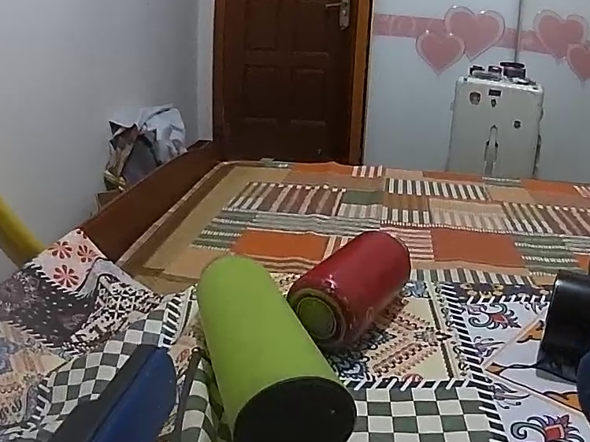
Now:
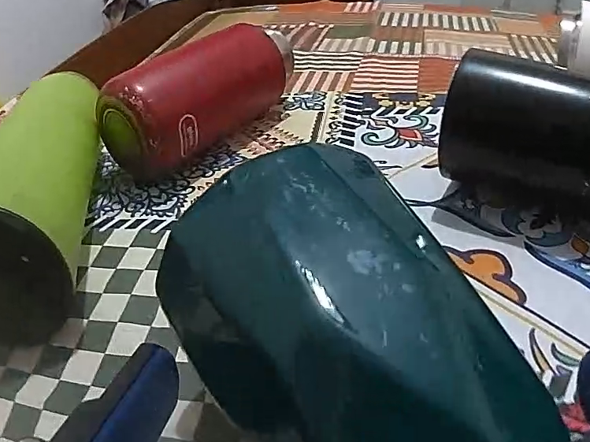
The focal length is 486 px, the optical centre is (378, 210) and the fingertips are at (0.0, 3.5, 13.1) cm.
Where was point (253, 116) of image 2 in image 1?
[387, 302]
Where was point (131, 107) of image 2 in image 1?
[337, 301]
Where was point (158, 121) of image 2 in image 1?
[353, 311]
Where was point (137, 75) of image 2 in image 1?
[325, 270]
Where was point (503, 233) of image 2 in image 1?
[578, 380]
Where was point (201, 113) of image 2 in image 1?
[374, 305]
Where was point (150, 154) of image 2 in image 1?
[346, 334]
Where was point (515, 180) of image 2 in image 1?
[584, 350]
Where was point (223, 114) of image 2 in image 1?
[379, 304]
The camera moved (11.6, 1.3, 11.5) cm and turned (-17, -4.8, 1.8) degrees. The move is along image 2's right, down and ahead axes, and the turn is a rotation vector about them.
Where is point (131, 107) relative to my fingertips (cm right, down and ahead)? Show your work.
In image 1: (337, 301)
Lens distortion: too large to triangulate
Depth ~ 20.5 cm
Right of the camera ~ -11.7 cm
Down from the camera ~ -4.9 cm
From the fingertips = (right, down, depth) - fingertips = (-11.7, -4.9, 20.5) - (0.0, 3.5, 13.1) = (-11.7, -8.4, 7.4) cm
Would the fingertips close on that exact spot? no
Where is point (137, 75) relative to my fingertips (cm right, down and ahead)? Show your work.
In image 1: (325, 270)
Lens distortion: too large to triangulate
Depth ~ 21.6 cm
Right of the camera ~ -12.1 cm
Down from the camera ~ -6.8 cm
From the fingertips = (right, down, depth) - fingertips = (-12.1, -6.8, 21.6) - (0.0, 3.5, 13.1) = (-12.1, -10.3, 8.5) cm
Would the fingertips close on that exact spot? no
